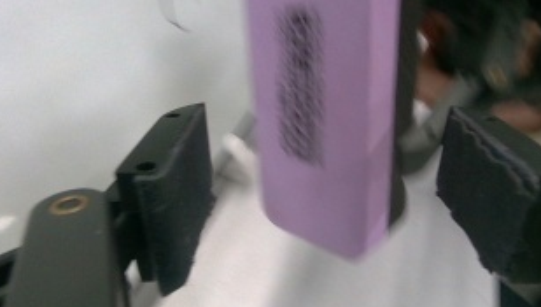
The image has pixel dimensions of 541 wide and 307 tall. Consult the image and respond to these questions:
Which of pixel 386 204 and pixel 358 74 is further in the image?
pixel 386 204

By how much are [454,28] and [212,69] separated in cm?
14.0

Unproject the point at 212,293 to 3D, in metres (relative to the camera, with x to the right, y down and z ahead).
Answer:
(-0.031, 0.077, 0.209)

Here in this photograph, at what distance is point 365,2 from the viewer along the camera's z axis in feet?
0.334

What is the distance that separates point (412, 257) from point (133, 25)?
0.216m

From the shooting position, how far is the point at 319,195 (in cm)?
13.2

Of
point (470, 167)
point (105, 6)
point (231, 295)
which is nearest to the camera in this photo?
point (470, 167)

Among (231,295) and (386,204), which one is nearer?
(386,204)

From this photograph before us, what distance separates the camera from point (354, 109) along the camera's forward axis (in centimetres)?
11.4

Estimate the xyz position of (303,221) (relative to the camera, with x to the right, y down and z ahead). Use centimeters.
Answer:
(1.3, 2.6, 14.0)

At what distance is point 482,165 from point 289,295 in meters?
0.161

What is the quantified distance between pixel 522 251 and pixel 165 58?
191 millimetres

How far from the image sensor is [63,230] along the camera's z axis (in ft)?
0.227

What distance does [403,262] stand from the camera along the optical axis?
24.1cm

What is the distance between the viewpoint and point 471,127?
85 mm

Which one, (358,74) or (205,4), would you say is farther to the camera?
(205,4)

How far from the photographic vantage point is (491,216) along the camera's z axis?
0.076 m

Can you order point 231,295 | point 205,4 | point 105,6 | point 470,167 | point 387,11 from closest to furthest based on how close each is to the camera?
point 470,167 → point 387,11 → point 105,6 → point 231,295 → point 205,4

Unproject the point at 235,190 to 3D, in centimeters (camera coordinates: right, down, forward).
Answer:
(-2.3, 2.5, 25.6)

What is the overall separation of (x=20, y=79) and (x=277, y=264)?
6.11 inches

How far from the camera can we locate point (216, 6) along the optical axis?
9.91 inches

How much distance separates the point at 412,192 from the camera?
28.5 centimetres

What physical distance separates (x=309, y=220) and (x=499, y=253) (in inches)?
2.90
